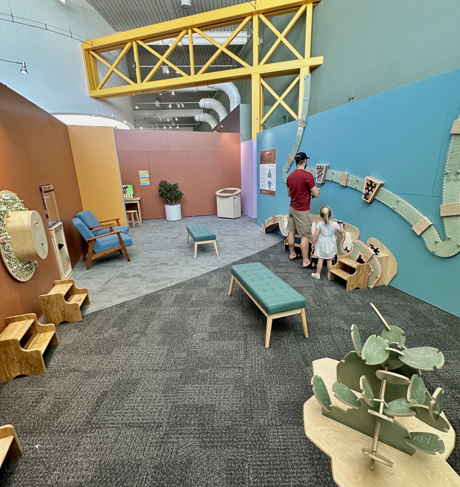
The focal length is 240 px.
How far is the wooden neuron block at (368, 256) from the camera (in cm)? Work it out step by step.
Endpoints: (372, 249), (362, 260)
True size ≈ 20.3 cm
Apparent size = √((372 − 362)² + (260 − 249)²) = 15 px
Depth = focal length × true size / apparent size = 240 × 20.3 / 15 = 324.8 cm
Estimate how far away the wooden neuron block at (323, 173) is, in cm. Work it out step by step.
Endpoints: (322, 164), (322, 184)
True size ≈ 36.3 cm
Apparent size = 184 − 164 = 20 px
Depth = focal length × true size / apparent size = 240 × 36.3 / 20 = 435.6 cm
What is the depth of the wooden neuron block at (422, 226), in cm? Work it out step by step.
Endpoints: (414, 231), (428, 218)
True size ≈ 22.9 cm
Apparent size = √((428 − 414)² + (231 − 218)²) = 19 px
Depth = focal length × true size / apparent size = 240 × 22.9 / 19 = 289.3 cm
